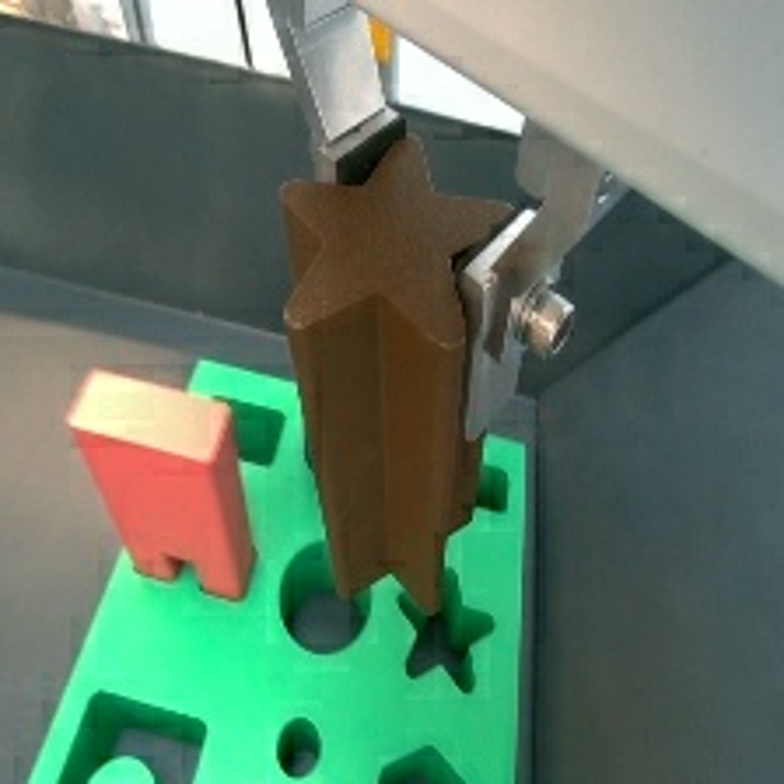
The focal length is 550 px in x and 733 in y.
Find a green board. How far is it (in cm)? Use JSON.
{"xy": [295, 747], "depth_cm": 29.9}
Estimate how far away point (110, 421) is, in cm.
22.8
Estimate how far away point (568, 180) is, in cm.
9.5
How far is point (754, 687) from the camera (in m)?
0.26
